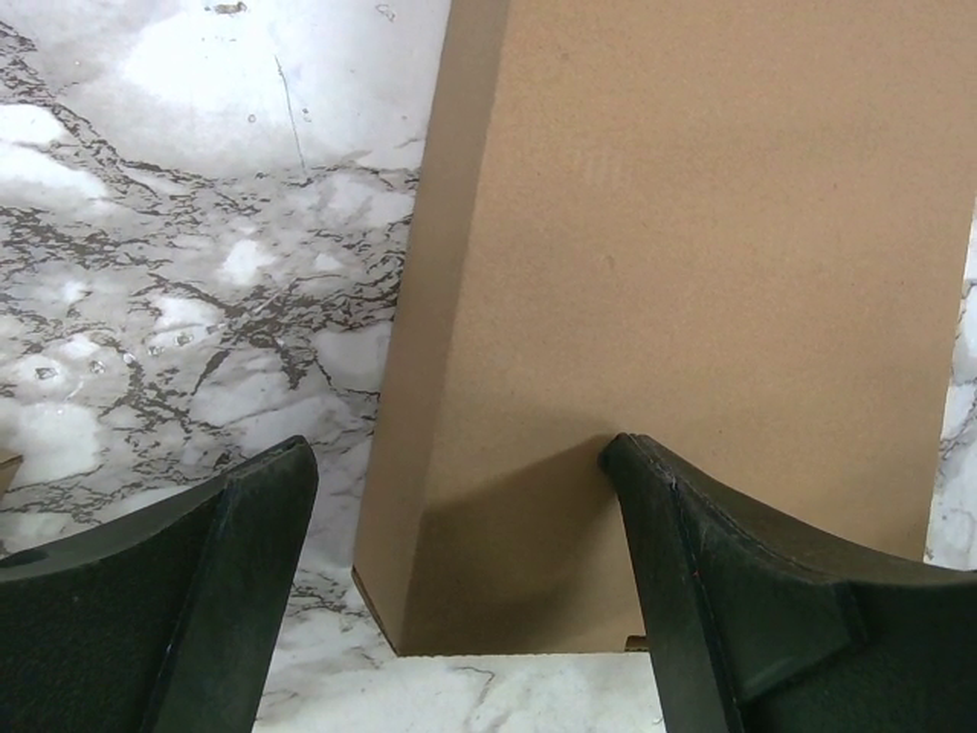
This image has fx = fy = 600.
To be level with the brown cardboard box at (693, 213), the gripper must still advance five centimetres.
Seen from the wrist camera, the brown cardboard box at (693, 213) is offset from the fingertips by six centimetres right.
